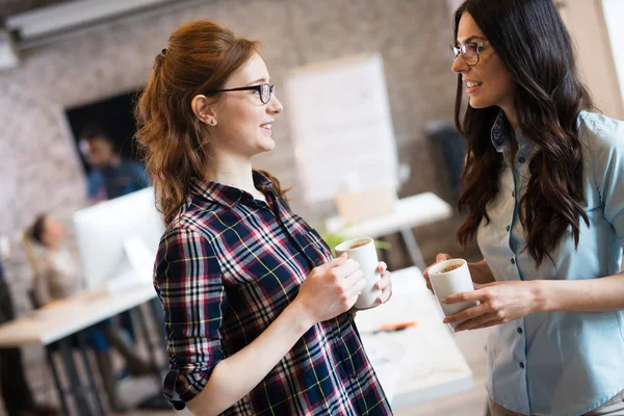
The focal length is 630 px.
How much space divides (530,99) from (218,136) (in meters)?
0.64

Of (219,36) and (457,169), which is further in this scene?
(457,169)

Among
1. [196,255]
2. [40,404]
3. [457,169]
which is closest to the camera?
[196,255]

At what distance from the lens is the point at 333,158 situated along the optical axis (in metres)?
6.03

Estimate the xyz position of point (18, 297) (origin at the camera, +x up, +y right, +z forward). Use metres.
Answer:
(-0.90, -2.94, 6.32)

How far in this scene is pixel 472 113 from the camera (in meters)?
1.49

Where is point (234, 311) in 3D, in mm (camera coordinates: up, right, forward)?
(-188, -141, 1151)

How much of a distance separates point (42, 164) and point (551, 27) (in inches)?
232

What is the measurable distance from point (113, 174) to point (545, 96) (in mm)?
5427

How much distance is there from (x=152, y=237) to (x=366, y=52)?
303 cm

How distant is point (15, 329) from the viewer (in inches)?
156

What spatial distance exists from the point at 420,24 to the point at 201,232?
17.4 feet

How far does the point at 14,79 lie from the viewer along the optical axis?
6.17m

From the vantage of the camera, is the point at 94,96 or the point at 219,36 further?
the point at 94,96

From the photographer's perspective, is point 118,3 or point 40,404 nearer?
point 40,404

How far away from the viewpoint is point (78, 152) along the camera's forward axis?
6.23 m

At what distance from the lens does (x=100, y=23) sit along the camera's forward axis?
19.9 ft

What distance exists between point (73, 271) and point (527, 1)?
13.5ft

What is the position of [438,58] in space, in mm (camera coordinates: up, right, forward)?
(1414, 1197, 5992)

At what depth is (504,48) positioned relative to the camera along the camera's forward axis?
1.25 metres

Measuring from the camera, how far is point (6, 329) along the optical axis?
4039 mm

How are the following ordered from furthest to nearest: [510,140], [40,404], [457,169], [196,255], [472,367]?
[457,169]
[40,404]
[472,367]
[510,140]
[196,255]

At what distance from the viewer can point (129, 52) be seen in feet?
20.0
